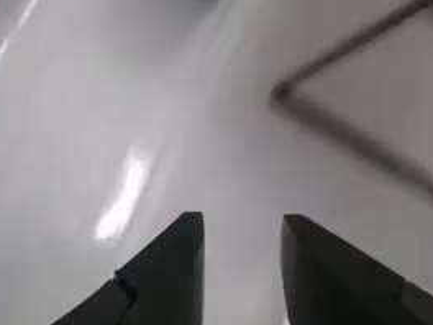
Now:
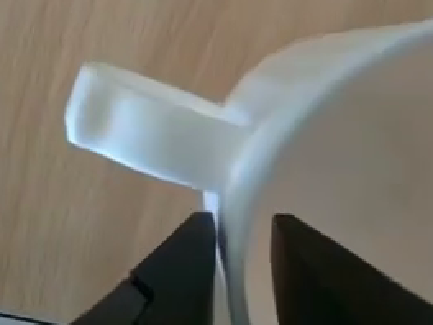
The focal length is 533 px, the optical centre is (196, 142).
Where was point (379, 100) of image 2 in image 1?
out of view
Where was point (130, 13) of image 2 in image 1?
out of view
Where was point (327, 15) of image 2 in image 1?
out of view
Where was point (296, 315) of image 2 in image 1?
on the gripper
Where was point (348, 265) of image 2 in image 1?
on the gripper
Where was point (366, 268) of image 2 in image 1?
on the gripper
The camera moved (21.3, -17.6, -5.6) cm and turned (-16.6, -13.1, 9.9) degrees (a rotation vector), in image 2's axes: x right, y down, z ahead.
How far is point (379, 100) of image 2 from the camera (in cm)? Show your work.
In image 1: out of view, so can't triangulate
Depth: about 12.8 cm
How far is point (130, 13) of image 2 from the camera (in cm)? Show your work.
In image 1: out of view, so can't triangulate
Depth: about 17.1 cm
